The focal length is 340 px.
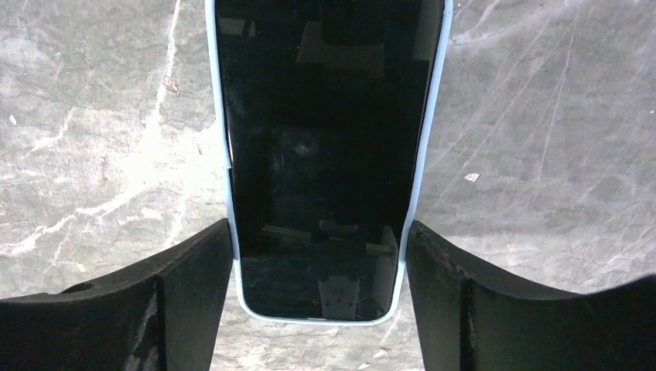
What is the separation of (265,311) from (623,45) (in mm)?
175

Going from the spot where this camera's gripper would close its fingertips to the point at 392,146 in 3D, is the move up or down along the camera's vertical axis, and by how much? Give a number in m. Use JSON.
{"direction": "up", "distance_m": 0.032}

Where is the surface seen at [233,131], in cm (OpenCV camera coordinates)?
(-3.6, -1.9, 12.0)

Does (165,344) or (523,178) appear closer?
(165,344)

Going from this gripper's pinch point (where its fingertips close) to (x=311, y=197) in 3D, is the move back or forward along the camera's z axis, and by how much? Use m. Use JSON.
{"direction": "back", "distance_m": 0.019}

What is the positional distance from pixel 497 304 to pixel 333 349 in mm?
149

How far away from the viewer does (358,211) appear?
132mm

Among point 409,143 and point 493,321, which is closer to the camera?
point 493,321

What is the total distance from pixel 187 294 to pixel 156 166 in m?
0.066

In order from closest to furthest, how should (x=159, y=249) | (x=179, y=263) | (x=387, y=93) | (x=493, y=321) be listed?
(x=493, y=321) < (x=179, y=263) < (x=387, y=93) < (x=159, y=249)

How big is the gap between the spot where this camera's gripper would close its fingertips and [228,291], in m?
0.065

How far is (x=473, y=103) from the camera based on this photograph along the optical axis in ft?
0.413

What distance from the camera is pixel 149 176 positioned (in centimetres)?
14.2

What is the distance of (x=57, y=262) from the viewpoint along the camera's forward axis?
165 mm

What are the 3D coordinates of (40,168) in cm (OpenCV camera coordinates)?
(-12.5, -0.7, 14.1)

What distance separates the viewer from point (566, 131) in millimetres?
130

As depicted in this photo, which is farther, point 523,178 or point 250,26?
point 523,178

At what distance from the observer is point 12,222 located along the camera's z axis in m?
0.154

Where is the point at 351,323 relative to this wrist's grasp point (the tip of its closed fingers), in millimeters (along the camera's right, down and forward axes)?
(14, 48, 11)

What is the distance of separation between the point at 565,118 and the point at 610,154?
2.7cm

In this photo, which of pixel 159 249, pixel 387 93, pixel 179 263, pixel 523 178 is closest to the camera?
pixel 179 263

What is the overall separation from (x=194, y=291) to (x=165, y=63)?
3.18 inches

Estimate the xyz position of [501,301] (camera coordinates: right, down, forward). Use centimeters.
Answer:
(3.1, 2.2, 6.2)

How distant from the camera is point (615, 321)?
4.1 cm

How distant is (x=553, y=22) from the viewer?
0.370 feet

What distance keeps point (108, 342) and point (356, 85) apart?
0.095 meters

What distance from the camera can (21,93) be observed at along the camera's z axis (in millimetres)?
127
